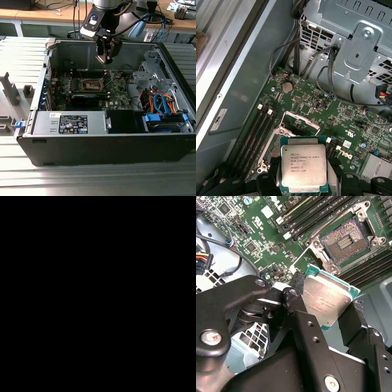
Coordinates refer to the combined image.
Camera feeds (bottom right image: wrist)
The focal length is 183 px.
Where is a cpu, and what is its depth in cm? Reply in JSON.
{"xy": [328, 300], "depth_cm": 14.7}
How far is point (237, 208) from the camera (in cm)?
24.5
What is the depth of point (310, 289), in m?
0.144
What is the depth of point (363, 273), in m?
0.294
